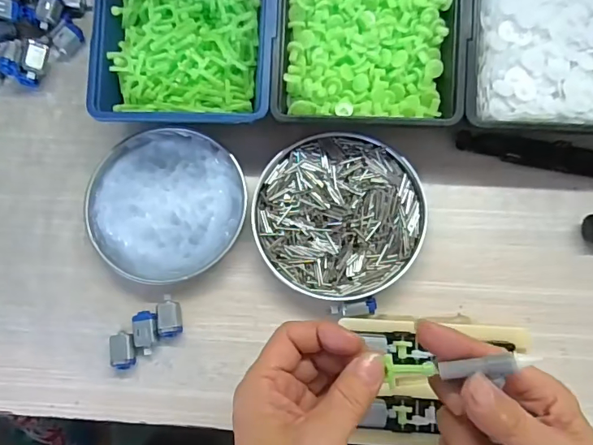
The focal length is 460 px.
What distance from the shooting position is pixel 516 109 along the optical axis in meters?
0.364

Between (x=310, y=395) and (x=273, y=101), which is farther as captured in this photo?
(x=273, y=101)

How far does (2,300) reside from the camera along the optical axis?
37.5 cm

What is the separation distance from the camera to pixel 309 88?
366mm

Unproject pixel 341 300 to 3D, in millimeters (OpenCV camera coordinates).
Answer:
(34, 61, 357)

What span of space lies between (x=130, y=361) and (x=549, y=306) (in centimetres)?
33.2

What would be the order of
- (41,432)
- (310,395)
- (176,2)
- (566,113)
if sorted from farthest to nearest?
(41,432), (176,2), (566,113), (310,395)

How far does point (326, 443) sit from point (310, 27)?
303 millimetres

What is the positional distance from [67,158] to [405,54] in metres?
0.304

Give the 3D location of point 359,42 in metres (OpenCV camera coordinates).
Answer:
(0.047, -0.139, 0.370)

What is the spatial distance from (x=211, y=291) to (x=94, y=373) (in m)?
0.116

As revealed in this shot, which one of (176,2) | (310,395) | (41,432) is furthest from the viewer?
(41,432)

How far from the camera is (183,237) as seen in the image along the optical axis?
0.376 m

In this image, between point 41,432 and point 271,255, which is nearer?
point 271,255

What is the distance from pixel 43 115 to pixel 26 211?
93mm

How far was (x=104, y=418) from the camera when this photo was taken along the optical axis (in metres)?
0.353

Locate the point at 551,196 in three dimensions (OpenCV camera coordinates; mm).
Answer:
(209, -20, 394)

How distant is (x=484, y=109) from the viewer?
36.5 centimetres

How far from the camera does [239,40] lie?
0.392 metres

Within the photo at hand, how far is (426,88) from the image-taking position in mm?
374

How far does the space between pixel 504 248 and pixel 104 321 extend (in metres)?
0.334

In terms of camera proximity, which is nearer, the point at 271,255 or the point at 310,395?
the point at 310,395

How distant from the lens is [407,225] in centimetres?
36.8
